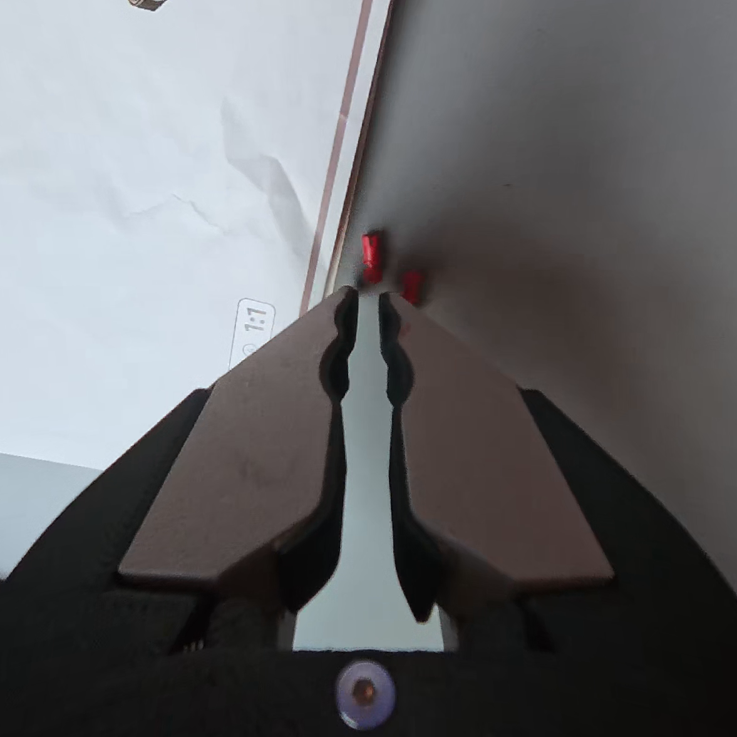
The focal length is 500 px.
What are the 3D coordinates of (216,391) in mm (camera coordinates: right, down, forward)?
(-28, 4, 96)

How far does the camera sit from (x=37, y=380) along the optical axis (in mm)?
162

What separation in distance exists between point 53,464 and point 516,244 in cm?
17.0

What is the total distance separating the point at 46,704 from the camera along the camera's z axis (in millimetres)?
55

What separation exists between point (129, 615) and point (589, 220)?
14.8 centimetres

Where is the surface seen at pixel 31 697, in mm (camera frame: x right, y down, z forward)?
(-35, 34, 55)

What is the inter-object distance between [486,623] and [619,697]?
1.4 centimetres

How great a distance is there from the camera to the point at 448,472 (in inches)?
3.13

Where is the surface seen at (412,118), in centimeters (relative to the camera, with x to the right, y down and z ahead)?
(1.2, -7.0, 13.6)

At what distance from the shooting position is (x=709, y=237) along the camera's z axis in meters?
0.151

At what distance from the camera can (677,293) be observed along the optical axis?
0.159 m

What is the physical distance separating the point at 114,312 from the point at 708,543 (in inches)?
9.09

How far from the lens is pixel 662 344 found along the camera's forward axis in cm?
16.5

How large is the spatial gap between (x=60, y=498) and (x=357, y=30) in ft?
0.582

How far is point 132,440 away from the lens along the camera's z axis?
172mm

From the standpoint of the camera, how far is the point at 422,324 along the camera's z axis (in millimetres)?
115

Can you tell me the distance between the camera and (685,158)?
142 mm
